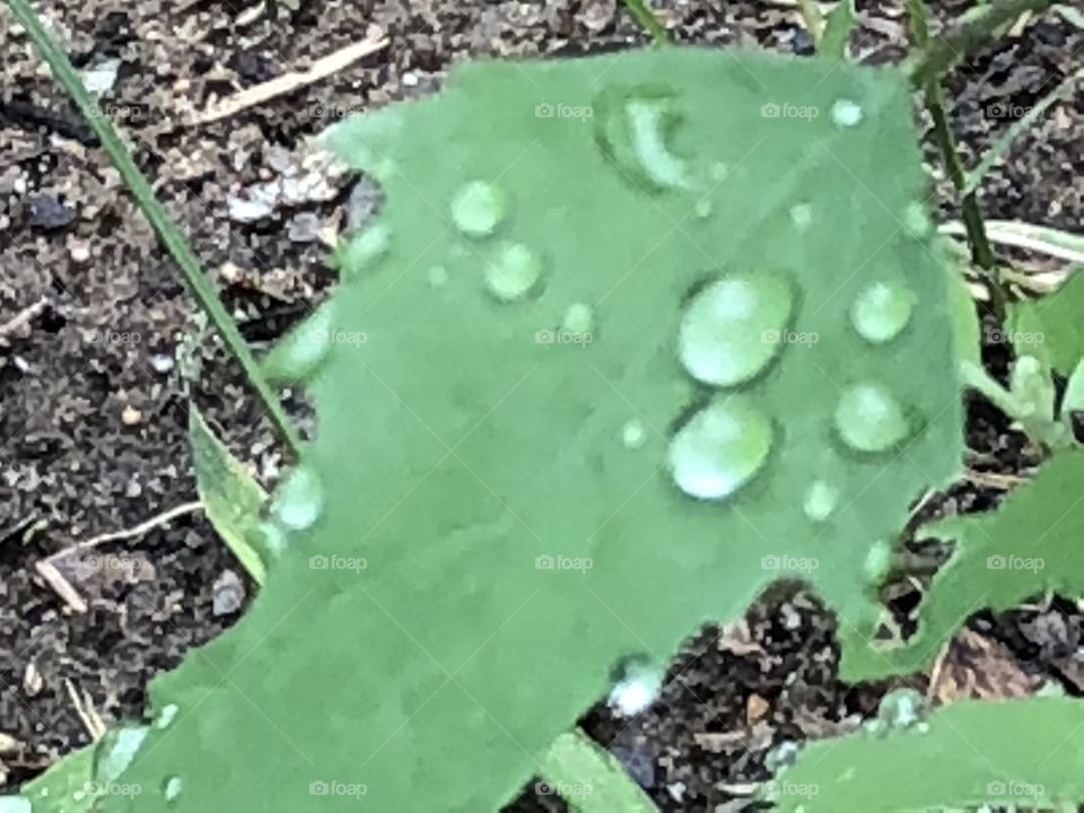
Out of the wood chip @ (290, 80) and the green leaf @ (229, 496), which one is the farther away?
wood chip
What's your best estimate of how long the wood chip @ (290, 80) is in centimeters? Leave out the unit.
1.6
